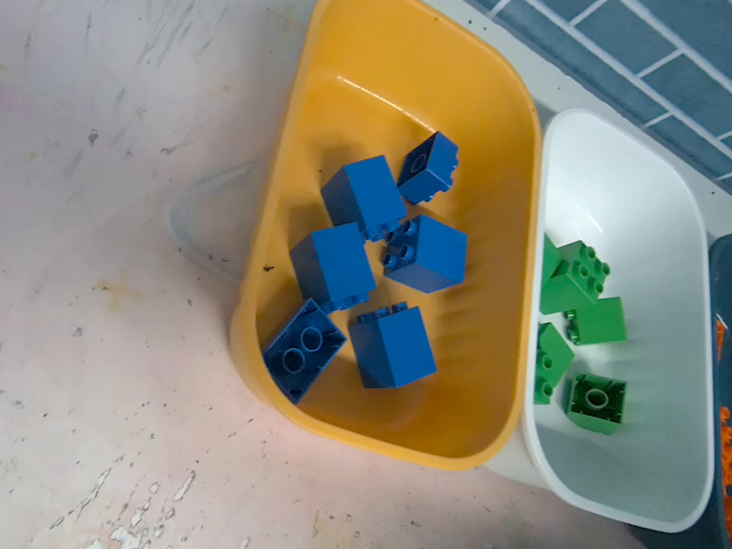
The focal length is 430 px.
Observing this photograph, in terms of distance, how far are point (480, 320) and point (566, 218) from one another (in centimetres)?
16.9

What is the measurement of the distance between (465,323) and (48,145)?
0.887ft

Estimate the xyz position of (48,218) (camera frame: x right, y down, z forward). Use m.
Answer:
(-0.168, -0.029, 0.203)

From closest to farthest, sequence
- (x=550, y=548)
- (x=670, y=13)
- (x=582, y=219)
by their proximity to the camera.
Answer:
(x=550, y=548) → (x=582, y=219) → (x=670, y=13)

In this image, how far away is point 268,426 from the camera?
9.59 inches

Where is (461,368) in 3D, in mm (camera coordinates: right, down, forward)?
(56, 57, 294)

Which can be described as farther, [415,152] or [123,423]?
[415,152]

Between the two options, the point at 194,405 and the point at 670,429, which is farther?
the point at 670,429

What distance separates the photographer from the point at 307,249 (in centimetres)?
25.6

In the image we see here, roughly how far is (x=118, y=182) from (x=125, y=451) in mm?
141

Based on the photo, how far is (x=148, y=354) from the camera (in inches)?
8.46

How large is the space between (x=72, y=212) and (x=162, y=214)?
0.160ft

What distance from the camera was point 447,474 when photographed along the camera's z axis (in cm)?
30.5

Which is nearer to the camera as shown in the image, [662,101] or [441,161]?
[441,161]

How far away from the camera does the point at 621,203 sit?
1.363ft

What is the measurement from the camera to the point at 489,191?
0.333 metres

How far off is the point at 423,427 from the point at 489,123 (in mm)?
199

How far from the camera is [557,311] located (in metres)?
0.395

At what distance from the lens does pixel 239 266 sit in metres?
0.257

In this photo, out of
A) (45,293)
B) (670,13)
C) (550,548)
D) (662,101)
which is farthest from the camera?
(662,101)

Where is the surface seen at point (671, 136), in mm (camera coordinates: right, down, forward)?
(312, -133, 582)

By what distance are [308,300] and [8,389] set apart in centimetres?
16.2

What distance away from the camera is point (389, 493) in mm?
277
